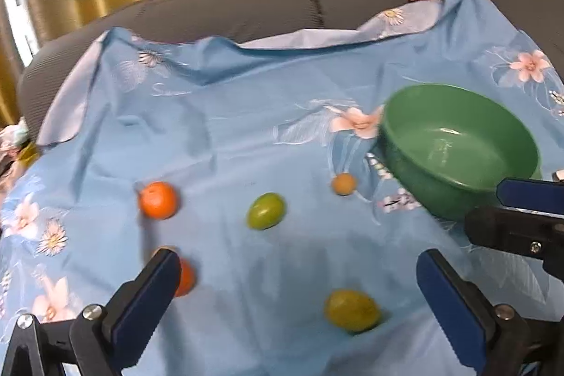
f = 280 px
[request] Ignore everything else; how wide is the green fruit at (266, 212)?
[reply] Close to 4.6 centimetres.
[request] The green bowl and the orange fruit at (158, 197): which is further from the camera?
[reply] the green bowl
